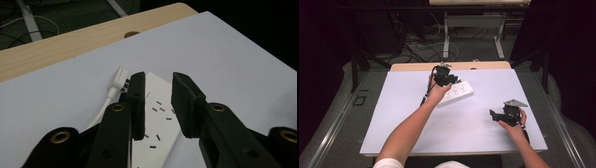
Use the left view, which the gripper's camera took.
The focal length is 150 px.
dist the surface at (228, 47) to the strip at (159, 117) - 26.5 cm
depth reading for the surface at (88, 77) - 25.6 cm
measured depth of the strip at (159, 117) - 20.5 cm
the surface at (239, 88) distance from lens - 29.0 cm
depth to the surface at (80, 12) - 145.8 cm
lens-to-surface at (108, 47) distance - 30.1 cm
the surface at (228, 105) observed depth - 26.5 cm
